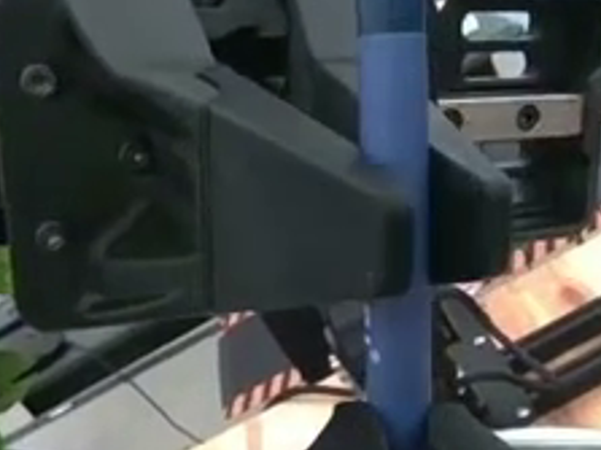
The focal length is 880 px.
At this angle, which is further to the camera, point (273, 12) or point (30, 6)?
point (273, 12)

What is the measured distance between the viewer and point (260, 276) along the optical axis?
11.7cm

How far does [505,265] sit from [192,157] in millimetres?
47

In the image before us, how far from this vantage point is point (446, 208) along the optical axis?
4.05 inches

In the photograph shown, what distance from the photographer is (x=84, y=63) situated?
137mm

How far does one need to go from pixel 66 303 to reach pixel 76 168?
0.074ft

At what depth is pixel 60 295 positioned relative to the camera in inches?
5.70

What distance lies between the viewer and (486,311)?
0.79 metres

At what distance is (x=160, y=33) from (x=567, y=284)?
2.237 ft

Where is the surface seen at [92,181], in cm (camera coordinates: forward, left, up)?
(14.3, 3.3, 0.7)

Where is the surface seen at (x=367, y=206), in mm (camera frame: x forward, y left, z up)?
(99, -8, 2)

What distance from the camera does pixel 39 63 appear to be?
0.14m

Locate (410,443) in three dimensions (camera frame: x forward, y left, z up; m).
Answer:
(0.102, -0.013, -0.026)

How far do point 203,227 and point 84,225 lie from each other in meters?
0.03

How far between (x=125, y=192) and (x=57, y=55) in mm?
24

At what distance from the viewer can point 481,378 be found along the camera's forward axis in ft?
2.16

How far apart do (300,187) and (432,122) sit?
0.02m

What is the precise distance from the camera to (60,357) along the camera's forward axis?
102.2cm

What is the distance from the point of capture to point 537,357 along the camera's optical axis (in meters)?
0.69
